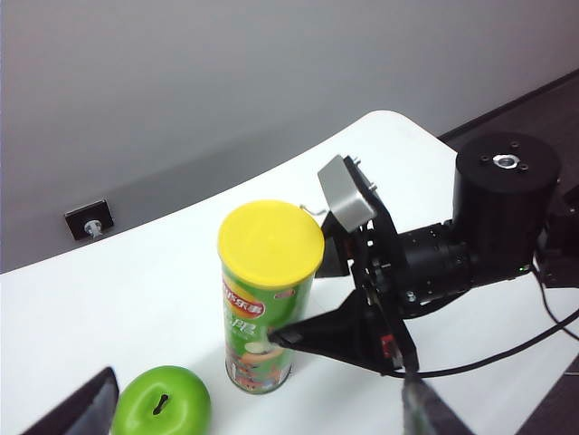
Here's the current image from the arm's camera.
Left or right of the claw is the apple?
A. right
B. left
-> B.
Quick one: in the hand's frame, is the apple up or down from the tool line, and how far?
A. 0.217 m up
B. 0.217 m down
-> B.
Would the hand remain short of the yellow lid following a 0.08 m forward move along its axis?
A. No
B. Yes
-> B.
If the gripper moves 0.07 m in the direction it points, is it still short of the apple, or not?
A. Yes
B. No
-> A.
